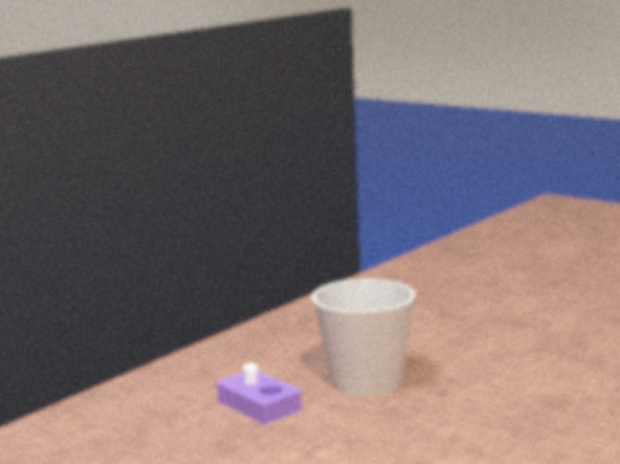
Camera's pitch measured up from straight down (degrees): 75
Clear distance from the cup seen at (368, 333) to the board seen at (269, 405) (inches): 1.8
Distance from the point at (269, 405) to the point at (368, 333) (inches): 4.1
